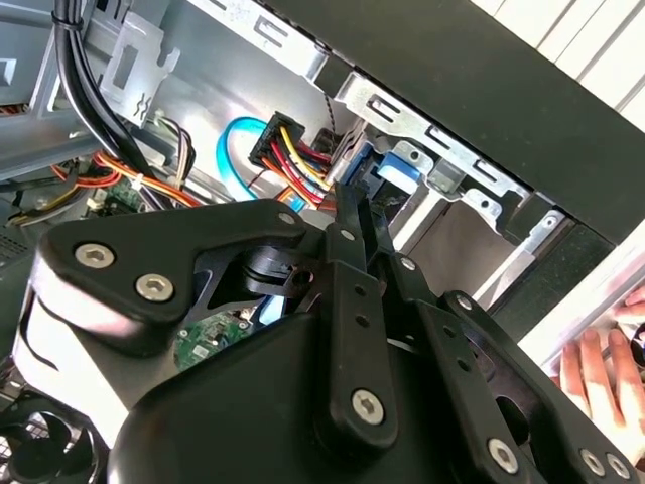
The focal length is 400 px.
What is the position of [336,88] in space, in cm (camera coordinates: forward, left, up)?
(14.3, -0.5, 5.4)

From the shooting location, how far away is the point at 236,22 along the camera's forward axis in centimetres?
13.6

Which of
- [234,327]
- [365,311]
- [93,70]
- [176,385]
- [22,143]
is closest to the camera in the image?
[176,385]

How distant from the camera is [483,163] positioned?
14.8 cm

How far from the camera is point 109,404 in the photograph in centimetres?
6.3

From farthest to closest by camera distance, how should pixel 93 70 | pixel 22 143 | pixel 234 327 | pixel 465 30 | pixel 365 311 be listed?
pixel 234 327 > pixel 93 70 > pixel 22 143 > pixel 465 30 > pixel 365 311

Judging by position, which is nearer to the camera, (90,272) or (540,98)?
(90,272)

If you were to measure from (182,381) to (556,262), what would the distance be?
148 millimetres

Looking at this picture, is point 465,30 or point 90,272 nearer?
point 90,272

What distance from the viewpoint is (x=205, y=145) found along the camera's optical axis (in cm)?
32.5

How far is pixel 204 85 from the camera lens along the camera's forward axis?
306 mm

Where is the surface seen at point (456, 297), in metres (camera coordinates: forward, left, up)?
(0.122, -0.041, -0.018)

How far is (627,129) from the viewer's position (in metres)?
0.137

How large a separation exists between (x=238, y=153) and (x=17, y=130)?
150 millimetres

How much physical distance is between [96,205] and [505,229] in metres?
0.295

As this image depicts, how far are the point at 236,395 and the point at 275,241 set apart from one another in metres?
0.050

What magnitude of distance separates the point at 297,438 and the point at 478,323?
0.229ft

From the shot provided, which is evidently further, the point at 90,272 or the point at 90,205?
the point at 90,205

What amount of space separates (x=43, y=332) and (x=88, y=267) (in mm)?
17

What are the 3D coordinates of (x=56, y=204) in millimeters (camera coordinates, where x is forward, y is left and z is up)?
(325, 218, 29)

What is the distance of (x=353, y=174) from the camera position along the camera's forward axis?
0.585 ft

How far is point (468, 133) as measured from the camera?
5.53 inches

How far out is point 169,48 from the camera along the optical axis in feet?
0.806
